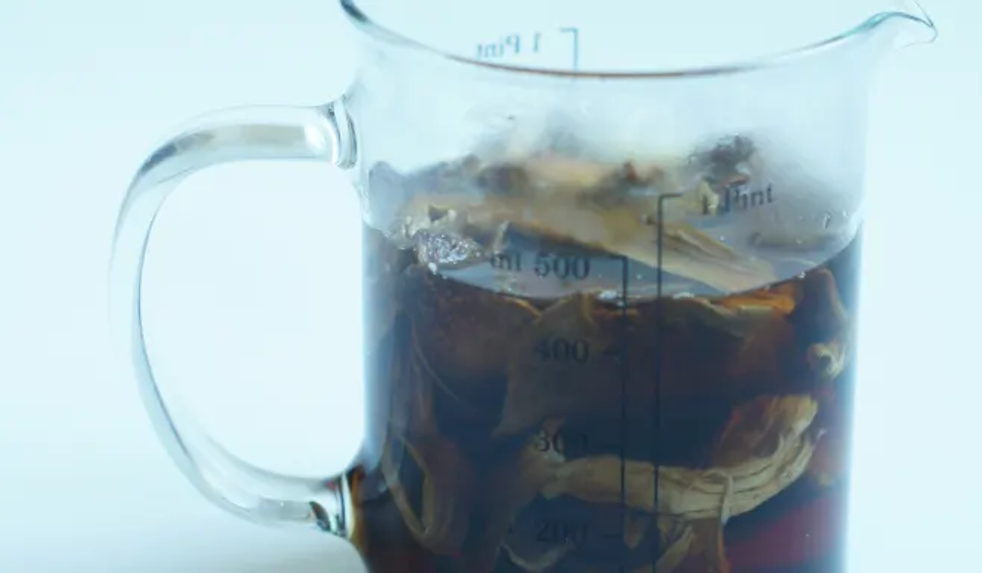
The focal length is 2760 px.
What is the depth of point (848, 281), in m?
0.492
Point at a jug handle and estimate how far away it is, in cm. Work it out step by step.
Position in the image: (127, 320)
Edge pixels: (217, 114), (229, 511)
Apparent size = sqrt((229 - 217)^2 + (511 - 114)^2) = 397 px
Real size ≈ 7.3 cm
Depth = focal length * real size / apparent size = 2760 * 7.3 / 397 = 50.8 cm
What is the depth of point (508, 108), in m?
0.470
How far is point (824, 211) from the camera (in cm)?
49.5
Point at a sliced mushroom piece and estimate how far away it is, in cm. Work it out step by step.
Position in the image: (697, 482)
Edge pixels: (542, 494), (811, 455)
Apparent size = sqrt((811 - 542)^2 + (494 - 455)^2) = 272 px
Real size ≈ 4.7 cm
Depth = focal length * real size / apparent size = 2760 * 4.7 / 272 = 47.7 cm
